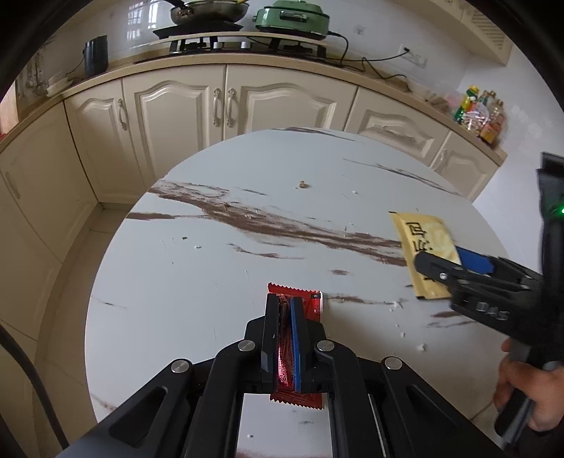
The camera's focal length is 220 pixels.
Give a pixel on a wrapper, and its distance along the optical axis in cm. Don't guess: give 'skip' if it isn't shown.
(x=312, y=305), 14 cm

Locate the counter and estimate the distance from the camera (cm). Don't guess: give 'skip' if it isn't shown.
(x=212, y=282), 14 cm

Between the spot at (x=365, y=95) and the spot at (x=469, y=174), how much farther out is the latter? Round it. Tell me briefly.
Around 15 cm deeper.

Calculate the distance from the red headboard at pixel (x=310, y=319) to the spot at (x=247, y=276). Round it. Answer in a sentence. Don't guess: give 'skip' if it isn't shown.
skip

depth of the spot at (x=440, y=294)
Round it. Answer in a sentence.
The spot at (x=440, y=294) sits about 16 cm away.

